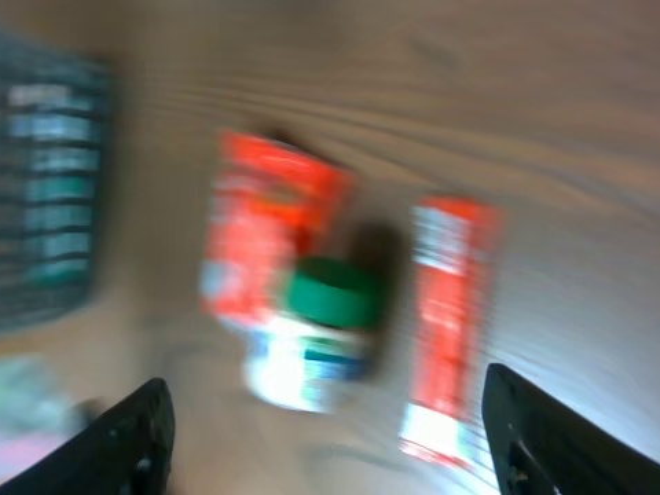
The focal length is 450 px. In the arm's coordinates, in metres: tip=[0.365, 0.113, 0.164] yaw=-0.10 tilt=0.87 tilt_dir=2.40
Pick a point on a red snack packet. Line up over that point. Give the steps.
Red snack packet: pixel (455, 220)
Where the gripper would land: (560, 329)
Gap right in the image ≈ -0.054 m
Gap up in the image ≈ 0.058 m
Image right, in the arm's axes = (cos(yaw), sin(yaw)) = (cos(-0.10), sin(-0.10)) = (0.995, -0.100)
Image up, in the arm's axes = (-sin(yaw), cos(yaw)) = (0.100, 0.995)
Move = gap right × image right + gap up × image up = -0.054 × (0.995, -0.100) + 0.058 × (0.100, 0.995) = (-0.048, 0.063) m
Target = tip + move = (0.365, 0.113) + (-0.048, 0.063) = (0.317, 0.176) m
Length of the move = √((-0.048)² + 0.063²) = 0.079 m
Already lined up (within 0.02 m)? 0.079 ≥ 0.02, so no
